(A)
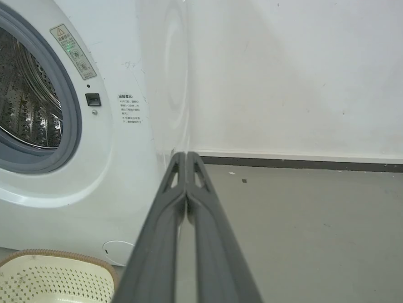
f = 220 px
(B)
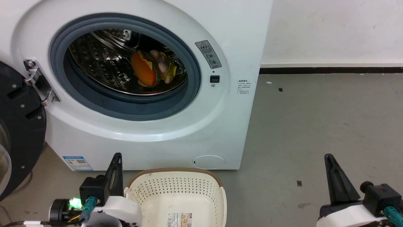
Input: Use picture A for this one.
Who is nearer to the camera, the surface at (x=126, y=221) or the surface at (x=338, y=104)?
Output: the surface at (x=126, y=221)
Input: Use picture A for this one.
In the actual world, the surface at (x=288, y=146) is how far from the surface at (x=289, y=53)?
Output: 35.7 centimeters
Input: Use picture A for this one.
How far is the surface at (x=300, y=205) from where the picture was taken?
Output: 81.0 centimeters
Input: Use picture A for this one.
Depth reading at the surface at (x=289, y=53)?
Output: 75.6 centimeters
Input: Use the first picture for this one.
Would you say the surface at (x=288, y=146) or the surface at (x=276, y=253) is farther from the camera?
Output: the surface at (x=288, y=146)
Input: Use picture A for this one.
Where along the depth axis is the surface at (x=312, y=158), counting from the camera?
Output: 94.6 centimeters
